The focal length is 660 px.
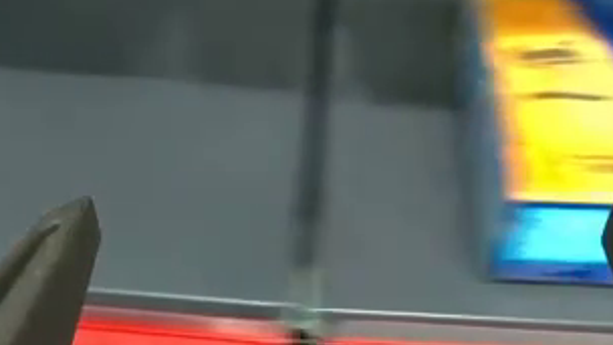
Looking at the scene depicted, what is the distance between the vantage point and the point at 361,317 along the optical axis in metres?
0.244

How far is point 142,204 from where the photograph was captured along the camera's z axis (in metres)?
0.283

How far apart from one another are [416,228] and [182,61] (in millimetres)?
161

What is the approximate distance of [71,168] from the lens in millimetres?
297

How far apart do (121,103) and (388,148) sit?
5.24 inches

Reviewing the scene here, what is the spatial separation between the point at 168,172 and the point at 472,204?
5.34 inches

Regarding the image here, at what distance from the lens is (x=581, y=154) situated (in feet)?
0.783

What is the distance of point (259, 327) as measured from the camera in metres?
0.245

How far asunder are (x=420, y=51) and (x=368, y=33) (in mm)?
32

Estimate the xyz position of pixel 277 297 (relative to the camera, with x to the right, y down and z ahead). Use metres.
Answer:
(-0.011, 0.048, 0.250)

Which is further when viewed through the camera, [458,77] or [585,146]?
[458,77]

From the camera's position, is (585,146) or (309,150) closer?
(585,146)

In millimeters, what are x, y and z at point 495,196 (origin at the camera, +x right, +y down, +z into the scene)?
(71, 10, 251)

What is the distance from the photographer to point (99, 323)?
9.79 inches

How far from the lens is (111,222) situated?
274 mm

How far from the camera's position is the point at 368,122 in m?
0.328

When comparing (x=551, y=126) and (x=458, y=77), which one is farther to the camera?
(x=458, y=77)

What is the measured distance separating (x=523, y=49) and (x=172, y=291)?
173mm

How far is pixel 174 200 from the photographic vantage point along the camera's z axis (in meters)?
0.285

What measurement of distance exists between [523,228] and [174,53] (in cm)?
21.2

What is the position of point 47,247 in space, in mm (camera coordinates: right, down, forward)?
(-41, 12, 103)

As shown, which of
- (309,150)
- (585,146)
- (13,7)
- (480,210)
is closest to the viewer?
(585,146)

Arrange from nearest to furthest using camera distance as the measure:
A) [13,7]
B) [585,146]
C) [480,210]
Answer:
1. [585,146]
2. [480,210]
3. [13,7]
